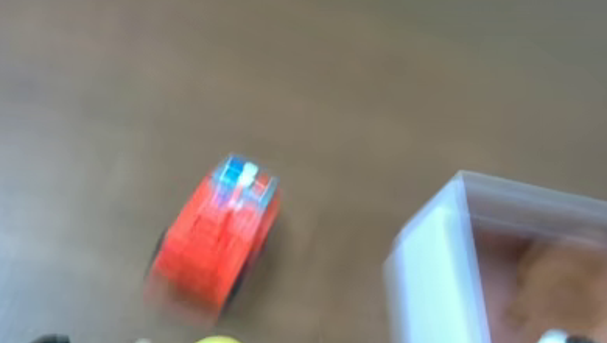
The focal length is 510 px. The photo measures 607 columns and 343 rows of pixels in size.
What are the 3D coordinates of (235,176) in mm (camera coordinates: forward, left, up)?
(322, 43, -4)

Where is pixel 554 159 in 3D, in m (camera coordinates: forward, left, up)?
(0.543, -0.275, 0.013)

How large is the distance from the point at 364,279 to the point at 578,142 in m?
0.347

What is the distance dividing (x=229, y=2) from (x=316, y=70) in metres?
0.116

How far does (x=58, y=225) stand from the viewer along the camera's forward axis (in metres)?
0.341

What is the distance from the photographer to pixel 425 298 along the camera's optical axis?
0.350 metres

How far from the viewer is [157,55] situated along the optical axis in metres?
0.452

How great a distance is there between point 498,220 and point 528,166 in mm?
156

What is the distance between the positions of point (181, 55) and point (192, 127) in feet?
0.267

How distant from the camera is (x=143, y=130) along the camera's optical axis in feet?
1.325

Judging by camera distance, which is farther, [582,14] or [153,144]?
[582,14]

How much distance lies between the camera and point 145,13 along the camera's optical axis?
476 millimetres

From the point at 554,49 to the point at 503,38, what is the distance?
0.208 feet

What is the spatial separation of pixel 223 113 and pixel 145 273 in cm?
15.8

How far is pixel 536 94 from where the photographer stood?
60.1 cm

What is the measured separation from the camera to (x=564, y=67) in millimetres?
606

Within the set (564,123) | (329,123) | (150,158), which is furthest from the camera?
(564,123)

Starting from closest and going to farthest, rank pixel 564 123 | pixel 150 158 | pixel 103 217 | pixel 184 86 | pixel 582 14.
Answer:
pixel 103 217 → pixel 150 158 → pixel 184 86 → pixel 582 14 → pixel 564 123

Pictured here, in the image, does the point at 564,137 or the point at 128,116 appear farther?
the point at 564,137

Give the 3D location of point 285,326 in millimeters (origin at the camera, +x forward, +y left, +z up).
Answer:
(348, 12, -107)

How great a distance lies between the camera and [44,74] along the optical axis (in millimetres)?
405

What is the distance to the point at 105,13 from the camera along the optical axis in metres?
0.460

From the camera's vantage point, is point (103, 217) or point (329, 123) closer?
point (103, 217)
